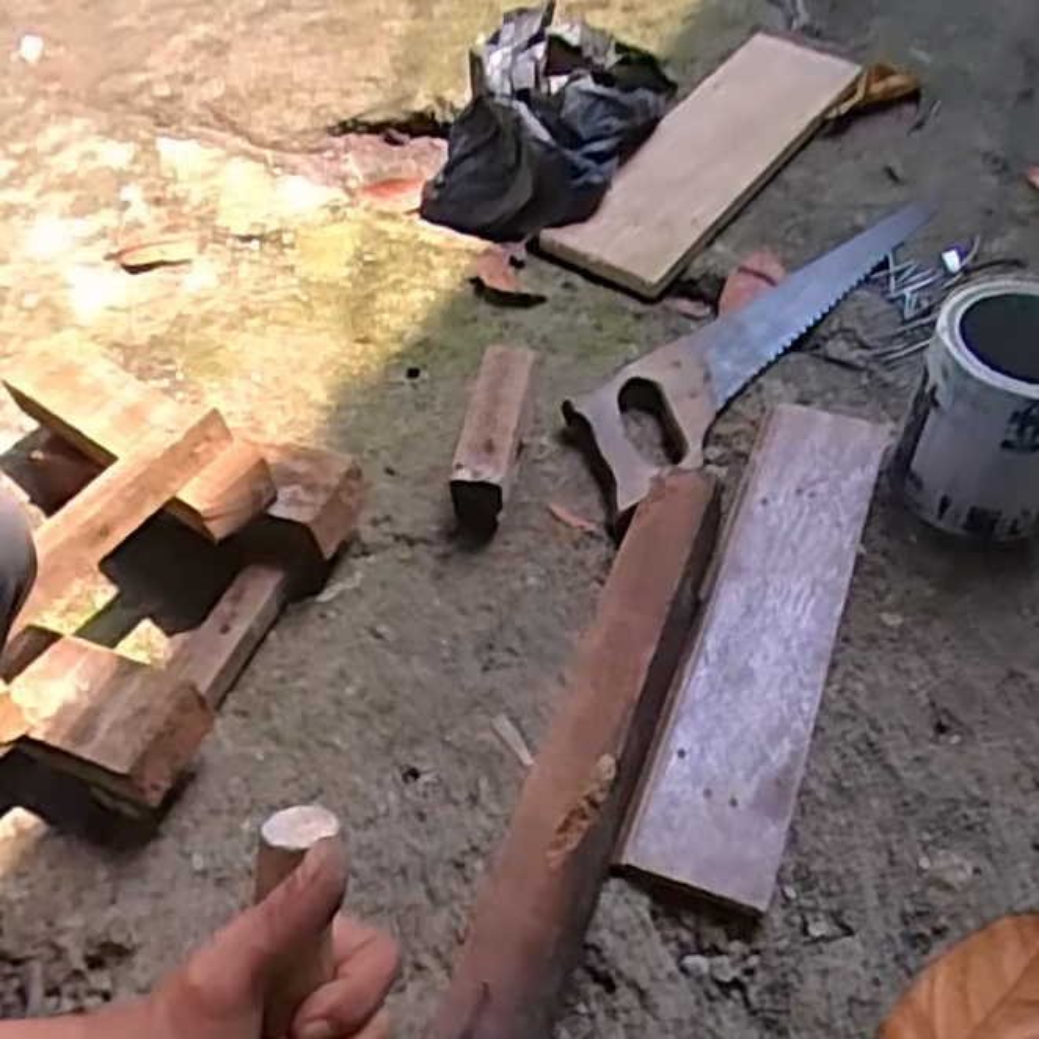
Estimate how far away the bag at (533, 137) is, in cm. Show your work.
Opposite edges: (595, 27), (481, 239)
Real size ≈ 20.7 cm
Size in the image = √((595 − 481)² + (239 − 27)²) = 241 px
Focal length ≈ 1110 px
Depth = focal length × real size / size in the image = 1110 × 20.7 / 241 = 95.3 cm
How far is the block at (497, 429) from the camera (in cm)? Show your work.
Opposite edges: (518, 346), (467, 527)
Real size ≈ 12.6 cm
Size in the image = √((518 − 467)² + (527 − 346)²) = 188 px
Depth = focal length × real size / size in the image = 1110 × 12.6 / 188 = 74.4 cm
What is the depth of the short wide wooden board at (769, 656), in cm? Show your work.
Opposite edges: (849, 415), (692, 890)
Real size ≈ 30.7 cm
Size in the image = √((849 − 692)² + (890 − 415)²) = 500 px
Depth = focal length × real size / size in the image = 1110 × 30.7 / 500 = 68.2 cm
